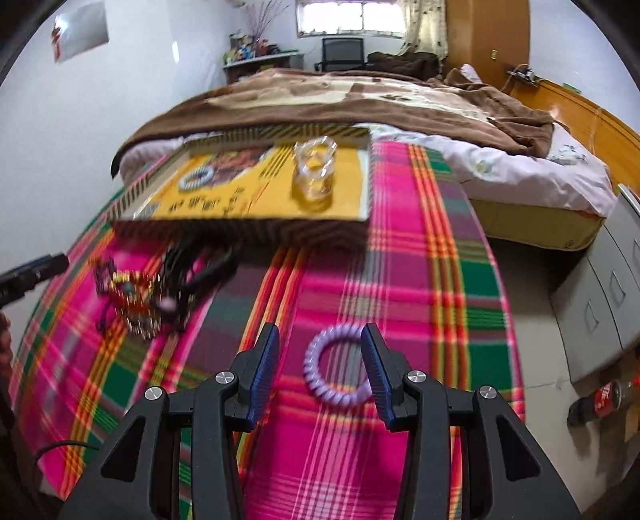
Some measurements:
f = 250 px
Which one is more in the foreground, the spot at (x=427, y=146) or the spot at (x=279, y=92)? In the depth comparison of the spot at (x=427, y=146) and the spot at (x=279, y=92), the closer one is the spot at (x=427, y=146).
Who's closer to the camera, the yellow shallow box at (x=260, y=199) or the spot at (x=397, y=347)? The nearer to the camera, of the yellow shallow box at (x=260, y=199) and the spot at (x=397, y=347), is the spot at (x=397, y=347).
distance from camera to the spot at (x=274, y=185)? The spot at (x=274, y=185) has a depth from the camera of 276 millimetres.
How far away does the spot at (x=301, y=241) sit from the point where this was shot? The spot at (x=301, y=241) appears at a camera distance of 204 millimetres.
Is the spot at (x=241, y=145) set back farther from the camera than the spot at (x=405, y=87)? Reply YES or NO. NO.
